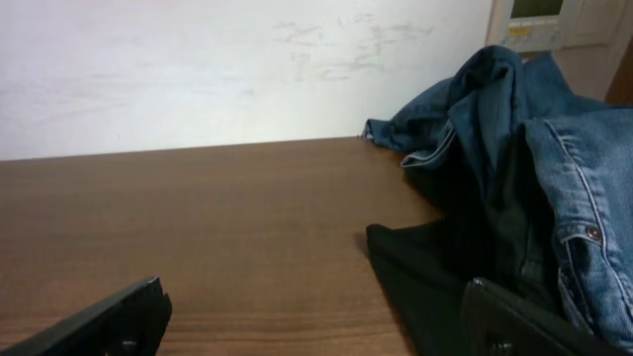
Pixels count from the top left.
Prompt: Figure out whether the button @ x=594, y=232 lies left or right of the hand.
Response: right

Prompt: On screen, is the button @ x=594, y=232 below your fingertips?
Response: no

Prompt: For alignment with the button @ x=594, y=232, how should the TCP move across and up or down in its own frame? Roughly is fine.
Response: 189 mm to the right / 52 mm down

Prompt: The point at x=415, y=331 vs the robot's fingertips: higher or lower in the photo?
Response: lower

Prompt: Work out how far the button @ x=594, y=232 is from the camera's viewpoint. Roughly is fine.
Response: about 215 mm

